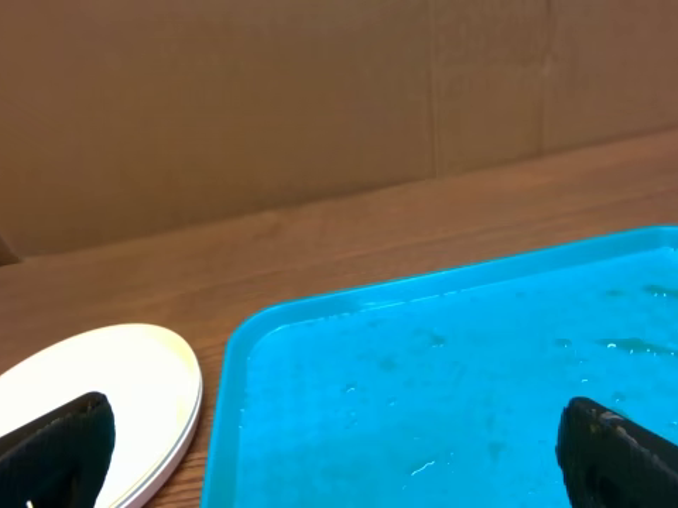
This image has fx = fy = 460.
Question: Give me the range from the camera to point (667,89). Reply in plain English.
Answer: 586 millimeters, roughly.

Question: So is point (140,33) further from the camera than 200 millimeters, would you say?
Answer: Yes

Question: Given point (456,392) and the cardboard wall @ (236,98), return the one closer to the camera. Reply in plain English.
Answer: Point (456,392), by the look of it.

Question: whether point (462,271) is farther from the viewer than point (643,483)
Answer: Yes

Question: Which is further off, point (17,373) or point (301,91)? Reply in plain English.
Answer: Point (301,91) sits farther back.

